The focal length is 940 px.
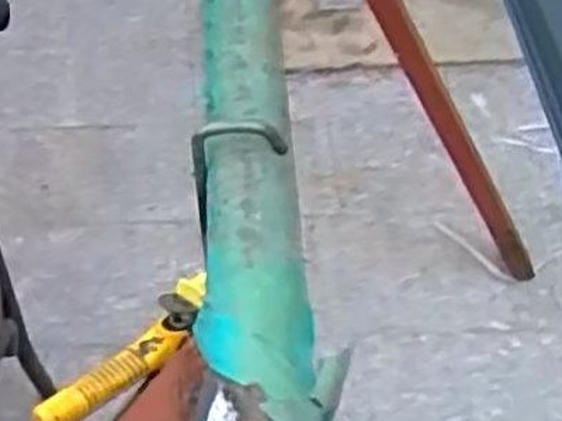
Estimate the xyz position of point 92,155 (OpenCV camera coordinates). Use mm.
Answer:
(-410, -121, 2014)

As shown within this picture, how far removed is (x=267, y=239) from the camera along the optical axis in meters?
0.496

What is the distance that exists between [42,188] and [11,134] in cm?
16.2

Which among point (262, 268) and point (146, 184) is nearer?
point (262, 268)

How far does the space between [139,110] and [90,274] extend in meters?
0.450

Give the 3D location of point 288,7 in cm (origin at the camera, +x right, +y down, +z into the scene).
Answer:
(1.8, -49.8, 231.9)

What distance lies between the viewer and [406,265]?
185.1 centimetres

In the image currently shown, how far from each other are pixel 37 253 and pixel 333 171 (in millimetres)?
636

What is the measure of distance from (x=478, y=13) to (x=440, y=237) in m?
0.684

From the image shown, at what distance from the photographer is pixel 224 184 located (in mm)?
526

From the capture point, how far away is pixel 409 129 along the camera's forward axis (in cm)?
212.4

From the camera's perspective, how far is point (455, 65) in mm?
2237

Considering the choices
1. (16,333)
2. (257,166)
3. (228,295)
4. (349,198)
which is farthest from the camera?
(349,198)

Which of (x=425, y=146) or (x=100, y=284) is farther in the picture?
(x=425, y=146)

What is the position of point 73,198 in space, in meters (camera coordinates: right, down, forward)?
(-0.431, -0.025, 1.926)

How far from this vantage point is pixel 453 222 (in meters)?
1.969

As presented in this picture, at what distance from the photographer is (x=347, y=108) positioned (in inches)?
84.41

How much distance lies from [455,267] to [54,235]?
799 mm

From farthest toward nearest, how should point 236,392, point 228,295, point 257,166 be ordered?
point 257,166 → point 228,295 → point 236,392

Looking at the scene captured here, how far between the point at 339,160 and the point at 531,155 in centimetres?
44.0

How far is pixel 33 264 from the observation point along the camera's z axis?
5.949 feet

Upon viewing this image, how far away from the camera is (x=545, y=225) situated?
2025 millimetres

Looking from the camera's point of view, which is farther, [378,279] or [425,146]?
[425,146]
